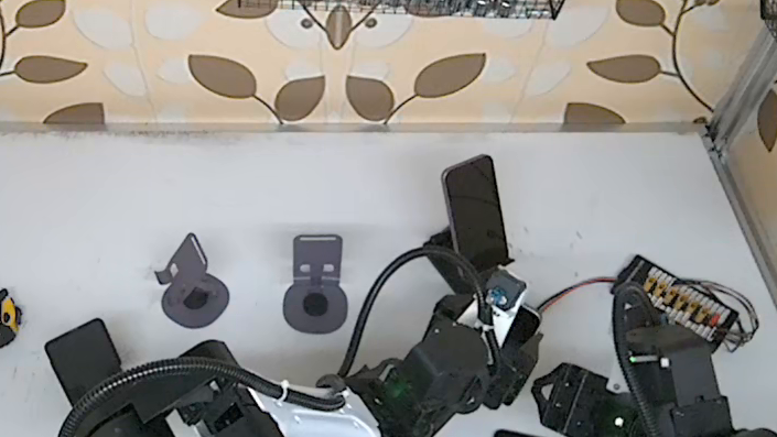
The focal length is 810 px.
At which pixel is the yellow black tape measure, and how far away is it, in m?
(1, 316), 0.988 m
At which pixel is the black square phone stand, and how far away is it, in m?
(84, 356), 0.881 m
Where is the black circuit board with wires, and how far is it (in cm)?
(715, 307), 101.2 cm
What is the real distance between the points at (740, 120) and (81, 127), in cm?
99.9
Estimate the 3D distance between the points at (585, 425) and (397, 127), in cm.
61.4
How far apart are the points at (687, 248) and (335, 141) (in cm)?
50.9
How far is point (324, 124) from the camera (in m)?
1.276
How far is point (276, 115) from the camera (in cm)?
125.8
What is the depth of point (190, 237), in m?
0.973
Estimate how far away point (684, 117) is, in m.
1.256
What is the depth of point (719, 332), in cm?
98.6
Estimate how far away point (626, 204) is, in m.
1.154
